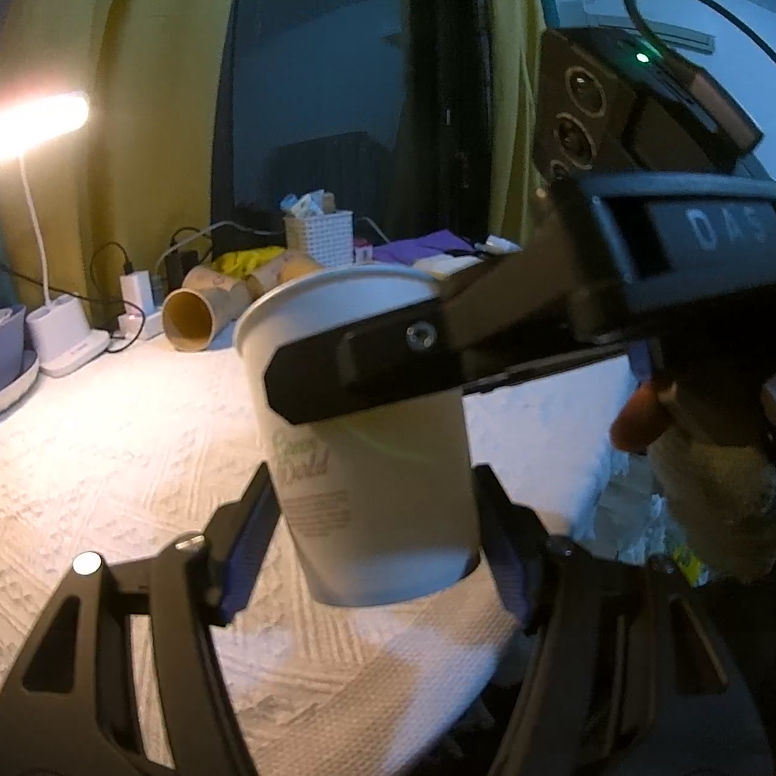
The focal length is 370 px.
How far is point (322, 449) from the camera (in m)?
0.085
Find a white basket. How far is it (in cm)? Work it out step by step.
Location: (325, 238)
Edges: (287, 244), (353, 237)
Span in pixels = √((353 - 287)² + (244 - 237)²) = 66 px
Physical span ≈ 11.8 cm
Distance from the camera = focal length · physical span / span in pixels = 370 · 11.8 / 66 = 66.2 cm
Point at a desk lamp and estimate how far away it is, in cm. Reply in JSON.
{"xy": [65, 343], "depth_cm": 36.6}
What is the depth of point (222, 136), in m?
0.527
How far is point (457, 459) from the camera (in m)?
0.092
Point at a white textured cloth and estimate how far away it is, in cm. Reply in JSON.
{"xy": [116, 458], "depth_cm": 22.6}
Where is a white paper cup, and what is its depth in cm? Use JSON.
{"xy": [373, 489], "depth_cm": 8.3}
